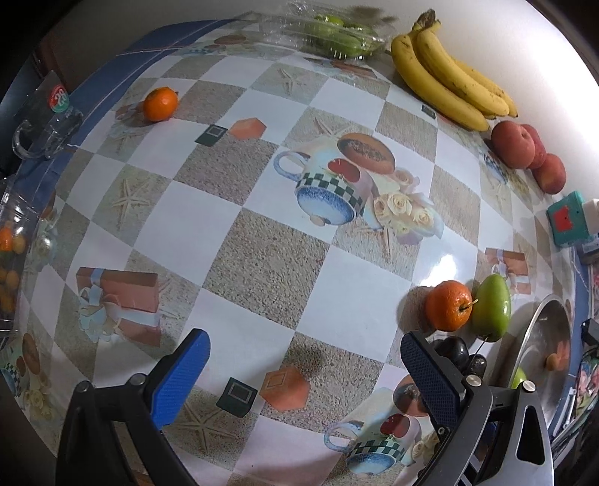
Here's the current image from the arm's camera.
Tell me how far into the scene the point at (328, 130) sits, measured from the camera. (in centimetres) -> Looks like 18 centimetres.
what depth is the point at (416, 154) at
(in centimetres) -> About 18 centimetres.
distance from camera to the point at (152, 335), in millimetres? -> 127 millimetres or so.
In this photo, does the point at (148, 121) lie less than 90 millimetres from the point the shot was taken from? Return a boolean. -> false
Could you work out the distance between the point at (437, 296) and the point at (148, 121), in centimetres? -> roughly 30 centimetres
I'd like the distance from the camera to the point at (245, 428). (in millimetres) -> 120 millimetres.
